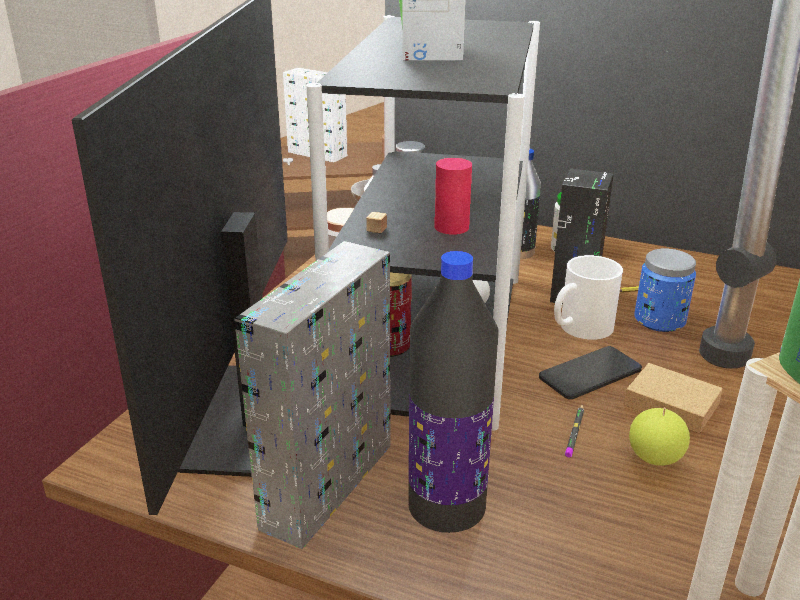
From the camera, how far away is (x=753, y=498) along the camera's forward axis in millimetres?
938

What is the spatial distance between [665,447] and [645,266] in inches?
14.78

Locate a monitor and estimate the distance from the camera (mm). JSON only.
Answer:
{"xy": [188, 236], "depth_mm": 799}

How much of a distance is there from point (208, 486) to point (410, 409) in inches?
10.83

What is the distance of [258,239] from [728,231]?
90.4 cm

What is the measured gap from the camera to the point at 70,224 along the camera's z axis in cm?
127.8

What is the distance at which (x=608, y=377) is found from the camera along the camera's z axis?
3.725 ft

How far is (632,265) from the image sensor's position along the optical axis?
145.7 centimetres

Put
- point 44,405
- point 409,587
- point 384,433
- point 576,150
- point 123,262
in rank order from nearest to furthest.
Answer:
point 123,262
point 409,587
point 384,433
point 44,405
point 576,150

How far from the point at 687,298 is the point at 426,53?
55.9cm

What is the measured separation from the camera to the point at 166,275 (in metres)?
0.743

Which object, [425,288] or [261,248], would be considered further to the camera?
[425,288]

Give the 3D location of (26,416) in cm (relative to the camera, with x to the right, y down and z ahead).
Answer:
(-58.2, 18.2, 127.3)

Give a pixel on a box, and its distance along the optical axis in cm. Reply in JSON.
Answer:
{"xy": [316, 388], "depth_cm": 81.1}

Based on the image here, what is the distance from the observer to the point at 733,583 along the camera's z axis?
0.829m

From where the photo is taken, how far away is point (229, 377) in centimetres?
112.9

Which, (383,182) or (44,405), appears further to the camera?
(44,405)

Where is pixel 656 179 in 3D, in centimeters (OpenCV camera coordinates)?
(47.7, -22.4, 152.1)

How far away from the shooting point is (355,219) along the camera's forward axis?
3.567ft
